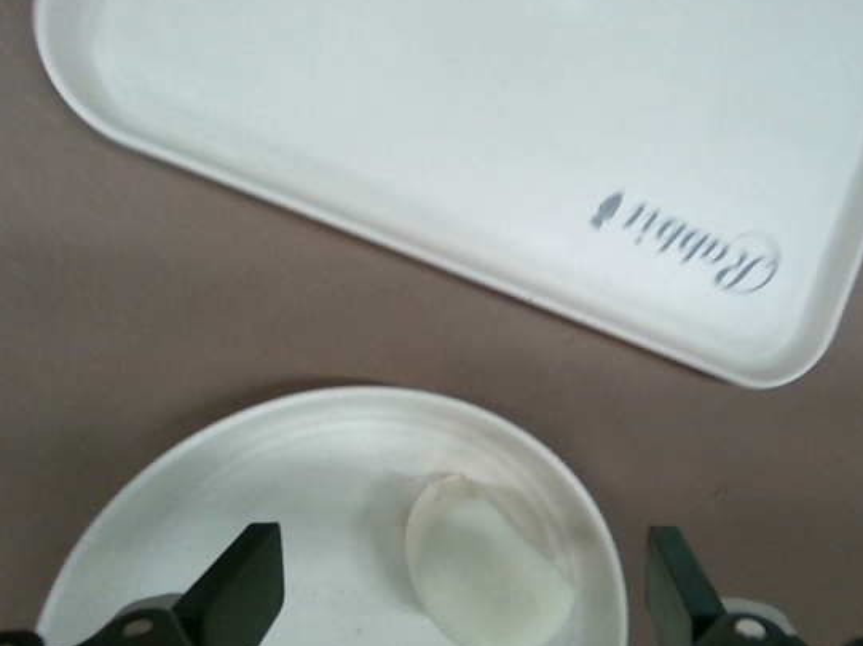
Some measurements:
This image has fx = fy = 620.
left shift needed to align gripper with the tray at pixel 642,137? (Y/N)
N

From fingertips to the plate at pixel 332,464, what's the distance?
2.8in

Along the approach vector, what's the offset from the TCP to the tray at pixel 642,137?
3.7in

